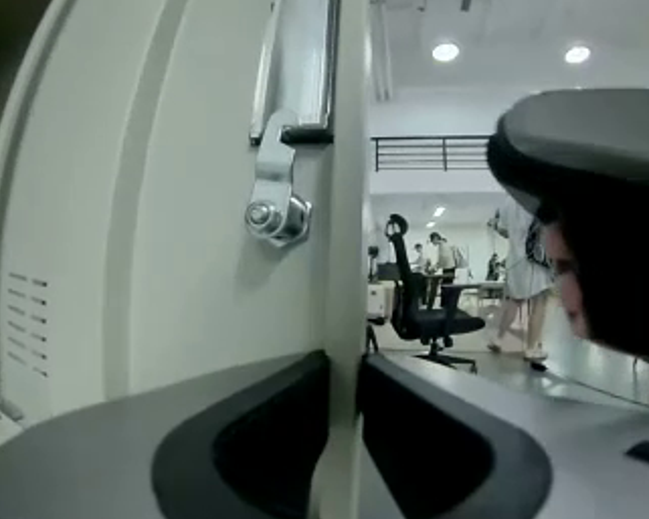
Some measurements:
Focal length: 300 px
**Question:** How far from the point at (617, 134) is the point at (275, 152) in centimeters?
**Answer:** 12.4

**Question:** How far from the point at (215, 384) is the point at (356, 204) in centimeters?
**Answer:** 7.5

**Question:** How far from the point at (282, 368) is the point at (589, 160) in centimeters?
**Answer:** 12.2

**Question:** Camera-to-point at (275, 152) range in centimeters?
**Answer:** 11.8

